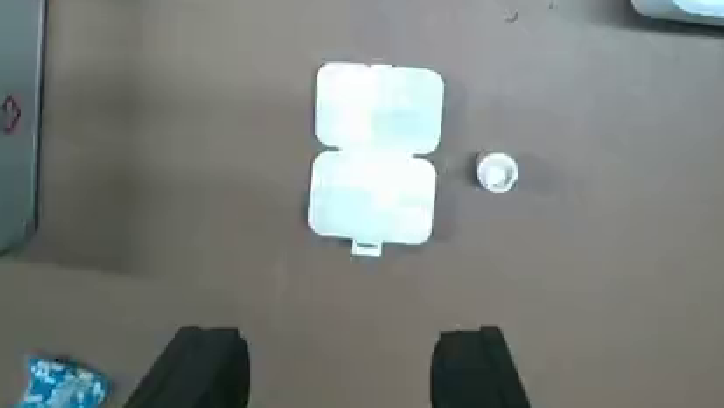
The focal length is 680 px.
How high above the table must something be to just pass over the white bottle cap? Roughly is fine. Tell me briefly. It reaches 46 millimetres.
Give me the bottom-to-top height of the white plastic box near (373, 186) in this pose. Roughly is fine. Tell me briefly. Its top is 25 millimetres up.
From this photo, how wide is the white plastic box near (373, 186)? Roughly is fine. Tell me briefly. It's about 99 millimetres across.
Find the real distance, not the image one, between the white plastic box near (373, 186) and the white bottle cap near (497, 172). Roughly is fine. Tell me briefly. It comes to 113 millimetres.
